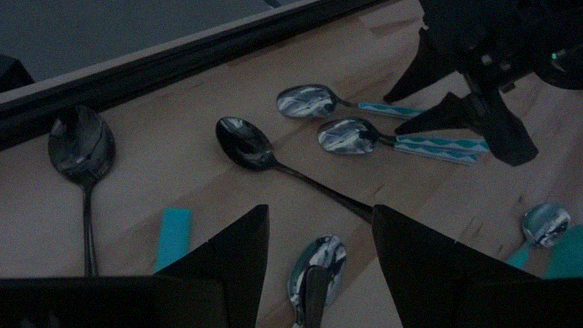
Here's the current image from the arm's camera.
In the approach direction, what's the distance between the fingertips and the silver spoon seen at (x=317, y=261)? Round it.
8 centimeters
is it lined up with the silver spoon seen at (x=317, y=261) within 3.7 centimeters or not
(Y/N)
N
